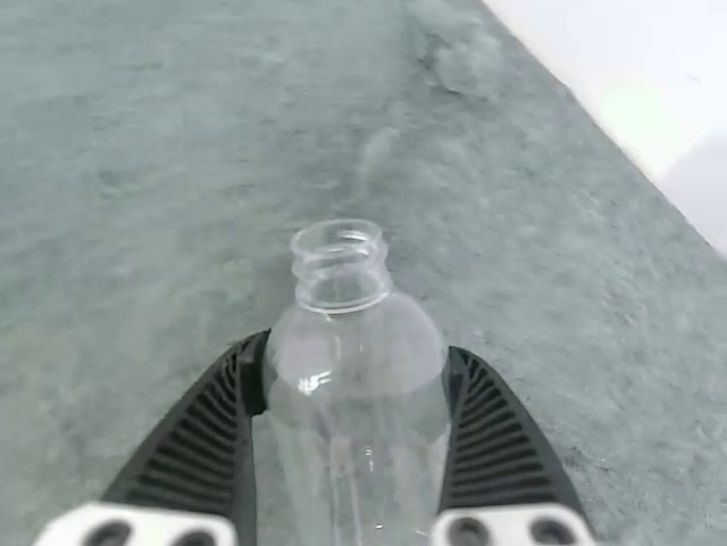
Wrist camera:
dist the spot at (619, 288) to the spot at (416, 217) (mm)?
=> 149 mm
dist the spot at (491, 92) to the spot at (482, 84) (mm)?
=> 10 mm
dist the spot at (51, 231) to the spot at (590, 33) (mm)?
=> 432 mm
Of the spot at (51, 231) and the spot at (590, 33), which has the smaller depth?
=> the spot at (51, 231)
Which is the more faraway one, the spot at (416, 217) or the spot at (491, 92)?
=> the spot at (491, 92)
